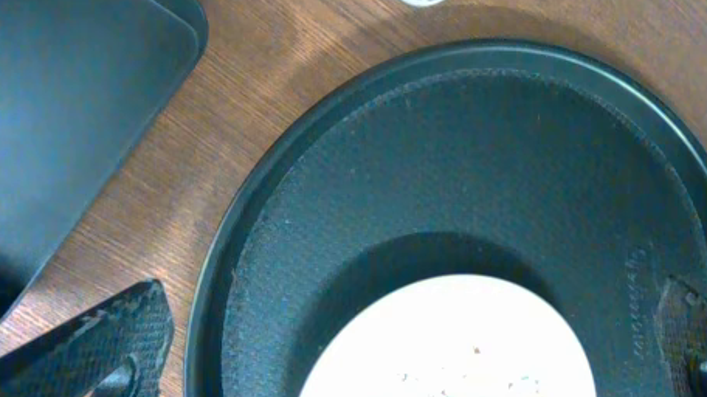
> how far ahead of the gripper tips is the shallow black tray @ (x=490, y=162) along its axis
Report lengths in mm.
207
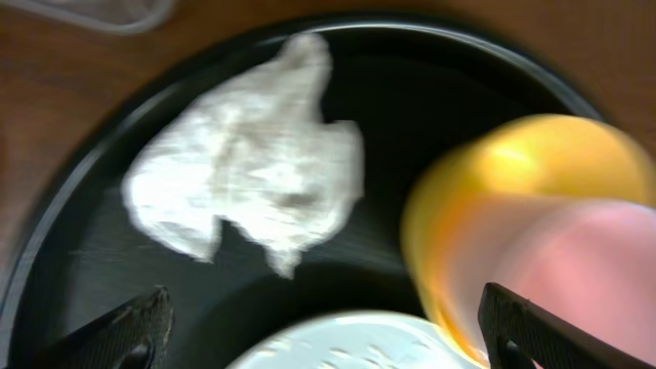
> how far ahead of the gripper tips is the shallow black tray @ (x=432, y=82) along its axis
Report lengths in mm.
114
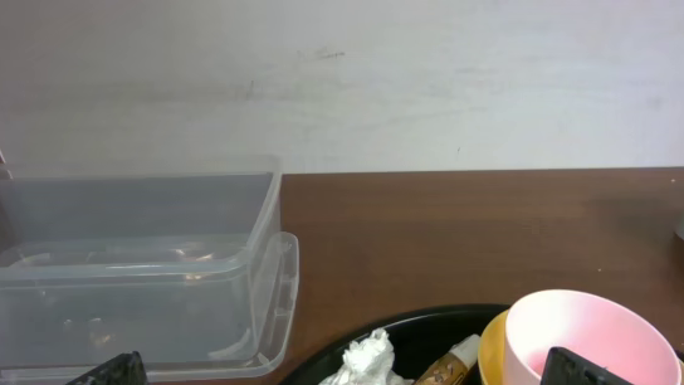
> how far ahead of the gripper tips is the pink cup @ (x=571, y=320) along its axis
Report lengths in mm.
110
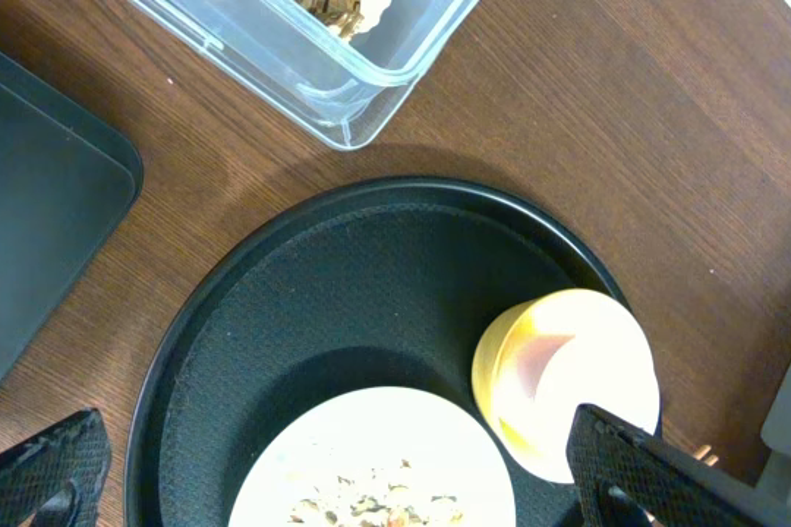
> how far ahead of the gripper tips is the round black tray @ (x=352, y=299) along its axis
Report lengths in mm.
197
